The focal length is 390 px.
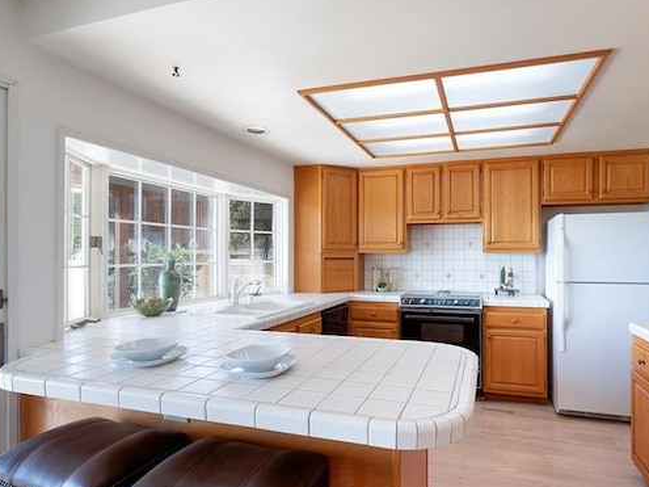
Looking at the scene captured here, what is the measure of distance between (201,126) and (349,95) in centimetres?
112

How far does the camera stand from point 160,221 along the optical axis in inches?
114

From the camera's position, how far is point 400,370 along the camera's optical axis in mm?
1289

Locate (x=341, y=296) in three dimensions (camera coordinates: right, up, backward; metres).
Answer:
(0.17, -0.50, -3.72)

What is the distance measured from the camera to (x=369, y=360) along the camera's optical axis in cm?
143

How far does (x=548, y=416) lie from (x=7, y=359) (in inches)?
136

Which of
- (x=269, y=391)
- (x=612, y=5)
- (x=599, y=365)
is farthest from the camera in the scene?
(x=599, y=365)

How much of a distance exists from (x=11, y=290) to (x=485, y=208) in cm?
346

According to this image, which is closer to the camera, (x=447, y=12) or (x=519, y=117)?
(x=447, y=12)

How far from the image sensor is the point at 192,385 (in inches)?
47.4

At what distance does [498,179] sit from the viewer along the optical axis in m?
3.59

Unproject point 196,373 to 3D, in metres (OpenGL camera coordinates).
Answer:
(-0.43, -0.44, -1.33)

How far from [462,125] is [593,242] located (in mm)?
1402

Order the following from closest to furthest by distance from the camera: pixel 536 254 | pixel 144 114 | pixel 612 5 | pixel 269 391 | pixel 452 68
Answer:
pixel 269 391
pixel 612 5
pixel 452 68
pixel 144 114
pixel 536 254

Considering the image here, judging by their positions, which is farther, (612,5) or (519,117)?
(519,117)

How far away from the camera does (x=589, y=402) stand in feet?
9.51

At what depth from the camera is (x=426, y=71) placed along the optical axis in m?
1.86

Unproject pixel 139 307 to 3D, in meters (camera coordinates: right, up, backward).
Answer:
(-1.11, -0.39, -2.43)

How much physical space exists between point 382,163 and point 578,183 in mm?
1756

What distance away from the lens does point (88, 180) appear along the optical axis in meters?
2.40

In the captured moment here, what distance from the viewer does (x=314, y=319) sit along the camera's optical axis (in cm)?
315

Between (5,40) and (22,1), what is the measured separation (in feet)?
0.60

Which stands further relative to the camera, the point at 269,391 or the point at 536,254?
the point at 536,254
